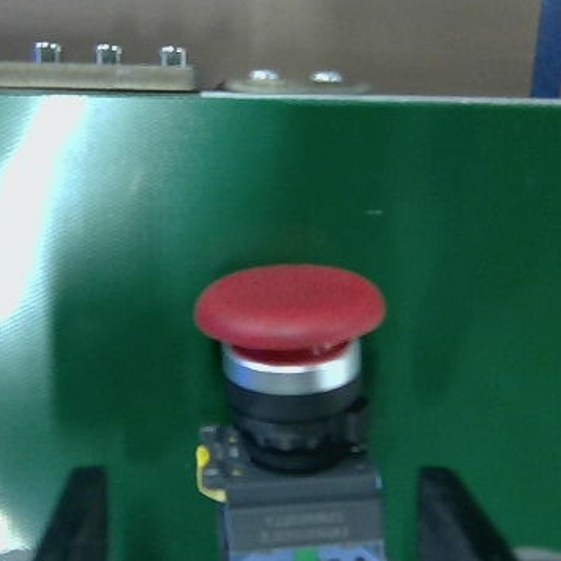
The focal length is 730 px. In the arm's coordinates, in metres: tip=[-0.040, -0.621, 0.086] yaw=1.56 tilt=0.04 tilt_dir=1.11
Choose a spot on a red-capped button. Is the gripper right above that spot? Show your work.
Red-capped button: at (282, 308)
Going straight down, the gripper lands at: (270, 496)
Offset right in the picture ≈ 0.004 m
Offset up in the picture ≈ 0.040 m
Picture right, in the arm's axes = (cos(yaw), sin(yaw)) = (cos(1.56), sin(1.56)) = (0.011, 1.000)
Picture up, in the arm's axes = (-sin(yaw), cos(yaw)) = (-1.000, 0.011)
Move = offset right × picture right + offset up × picture up = 0.004 × (0.011, 1.000) + 0.040 × (-1.000, 0.011) = (-0.040, 0.004) m
Goal = tip + move = (-0.040, -0.621) + (-0.040, 0.004) = (-0.080, -0.617) m
Length of the move = √((-0.040)² + 0.004²) = 0.040 m
Lined up (within 0.02 m)? 0.040 ≥ 0.02, so no
